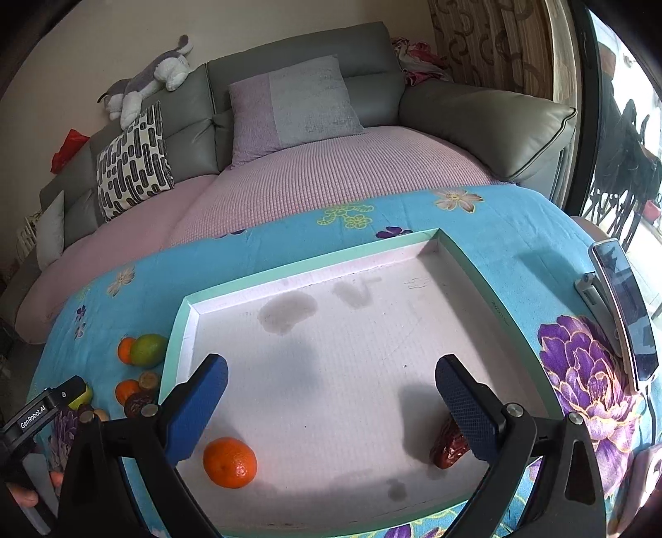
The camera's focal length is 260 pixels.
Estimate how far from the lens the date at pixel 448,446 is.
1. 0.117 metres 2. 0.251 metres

1.

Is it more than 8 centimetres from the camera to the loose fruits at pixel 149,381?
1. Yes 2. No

1.

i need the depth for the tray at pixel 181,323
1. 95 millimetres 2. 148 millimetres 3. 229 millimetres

3.

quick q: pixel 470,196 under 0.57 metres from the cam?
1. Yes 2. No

1.

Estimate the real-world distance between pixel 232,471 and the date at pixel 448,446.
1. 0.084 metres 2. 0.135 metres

2.

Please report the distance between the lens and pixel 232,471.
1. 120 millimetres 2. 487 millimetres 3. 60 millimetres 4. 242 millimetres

1.

